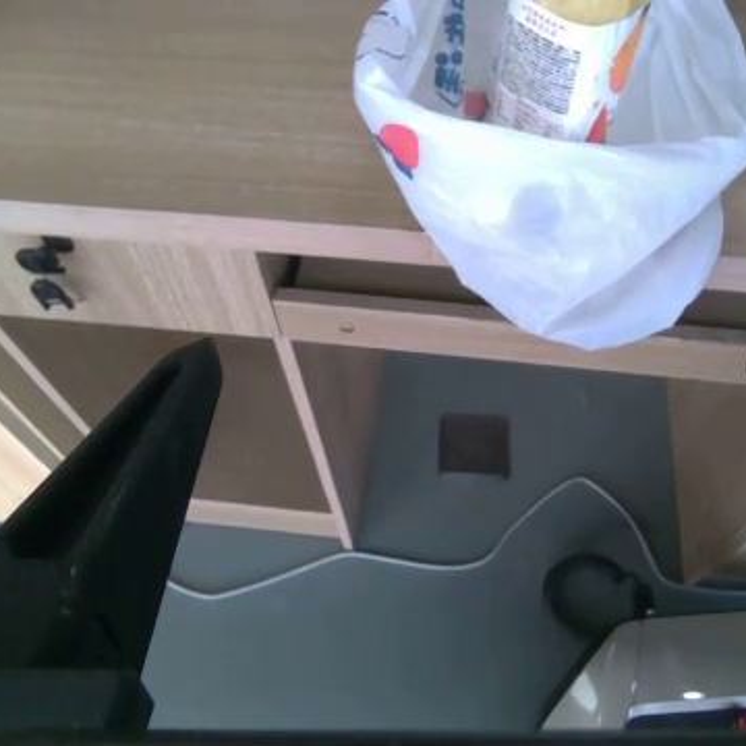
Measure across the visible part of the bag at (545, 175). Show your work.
Real size ≈ 19.6 cm
Endpoints: (394, 175), (736, 175)
Apparent size = 736 - 394 = 342 px
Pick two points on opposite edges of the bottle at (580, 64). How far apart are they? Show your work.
Real size ≈ 6.8 cm
Endpoints: (502, 50), (628, 74)
Apparent size = √((628 - 502)² + (74 - 50)²) = 128 px
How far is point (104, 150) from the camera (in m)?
0.458
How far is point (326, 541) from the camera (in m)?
1.039
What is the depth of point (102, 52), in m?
0.519
